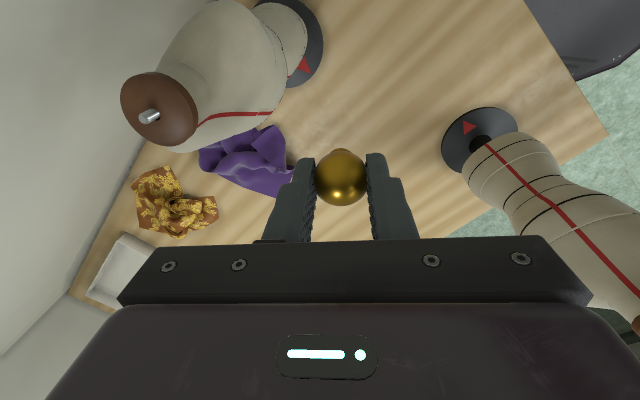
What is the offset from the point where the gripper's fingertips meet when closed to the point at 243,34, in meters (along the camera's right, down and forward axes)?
(-0.062, -0.091, 0.017)

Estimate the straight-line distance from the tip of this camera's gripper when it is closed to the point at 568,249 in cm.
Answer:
29.3

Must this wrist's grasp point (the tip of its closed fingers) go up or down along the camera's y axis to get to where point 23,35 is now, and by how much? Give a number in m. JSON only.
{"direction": "up", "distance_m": 0.115}

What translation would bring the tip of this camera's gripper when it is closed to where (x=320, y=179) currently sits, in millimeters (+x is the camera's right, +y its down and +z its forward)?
(-12, 7, -18)

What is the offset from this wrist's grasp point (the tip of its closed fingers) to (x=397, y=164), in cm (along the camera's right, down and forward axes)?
(16.0, -6.1, 44.8)

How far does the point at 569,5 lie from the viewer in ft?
2.748

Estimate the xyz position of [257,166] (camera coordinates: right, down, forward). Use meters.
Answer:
(-0.134, -0.072, 0.586)

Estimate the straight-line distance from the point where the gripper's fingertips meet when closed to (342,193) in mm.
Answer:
25

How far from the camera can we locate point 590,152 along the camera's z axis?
134.8cm

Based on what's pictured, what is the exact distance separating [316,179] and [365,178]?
2.6cm

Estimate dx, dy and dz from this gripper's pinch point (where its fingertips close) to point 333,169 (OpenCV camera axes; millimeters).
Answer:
(-6, 2, -22)

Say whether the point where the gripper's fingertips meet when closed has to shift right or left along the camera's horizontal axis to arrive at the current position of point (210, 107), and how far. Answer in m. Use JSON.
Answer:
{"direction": "left", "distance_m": 0.086}

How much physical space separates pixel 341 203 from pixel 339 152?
0.028 metres

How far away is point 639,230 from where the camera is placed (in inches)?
10.46

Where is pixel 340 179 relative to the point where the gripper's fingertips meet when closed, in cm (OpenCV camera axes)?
(-0.2, 0.7, -2.3)

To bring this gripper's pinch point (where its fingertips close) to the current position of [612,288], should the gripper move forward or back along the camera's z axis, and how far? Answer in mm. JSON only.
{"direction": "forward", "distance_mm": 98}

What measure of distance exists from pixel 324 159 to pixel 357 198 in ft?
0.091

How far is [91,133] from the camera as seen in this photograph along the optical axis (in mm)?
417

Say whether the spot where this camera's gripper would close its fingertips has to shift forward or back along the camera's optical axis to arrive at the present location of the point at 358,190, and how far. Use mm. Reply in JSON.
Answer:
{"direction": "back", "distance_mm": 19}

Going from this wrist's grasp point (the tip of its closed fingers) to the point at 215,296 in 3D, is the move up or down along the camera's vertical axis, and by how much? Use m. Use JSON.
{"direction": "down", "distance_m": 0.041}
